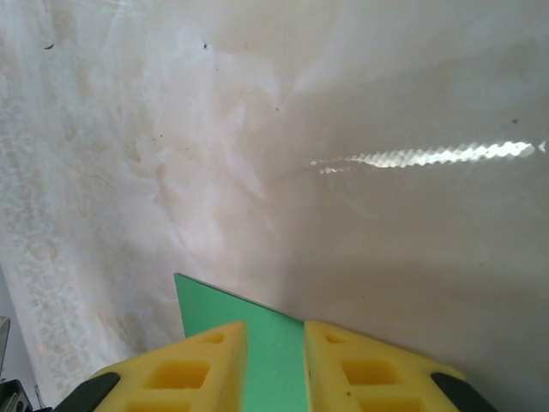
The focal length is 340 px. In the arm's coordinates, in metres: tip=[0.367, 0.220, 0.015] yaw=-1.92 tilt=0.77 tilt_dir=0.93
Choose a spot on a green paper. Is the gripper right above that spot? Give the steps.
Green paper: pixel (275, 385)
Going straight down, the gripper lands at: (291, 327)
Error right in the picture ≈ -0.008 m
Error up in the picture ≈ -0.026 m
Picture right, in the arm's axes = (cos(yaw), sin(yaw)) = (cos(-1.92), sin(-1.92)) = (-0.342, -0.940)
Picture up, in the arm's axes = (-sin(yaw), cos(yaw)) = (0.940, -0.342)
Move = error right × picture right + error up × picture up = -0.008 × (-0.342, -0.940) + (-0.026) × (0.940, -0.342) = (-0.022, 0.016) m
New position = tip + move = (0.367, 0.220) + (-0.022, 0.016) = (0.345, 0.236) m
Length of the move = √((-0.022)² + 0.016²) = 0.027 m
Lined up (within 0.02 m)? 0.027 ≥ 0.02, so no
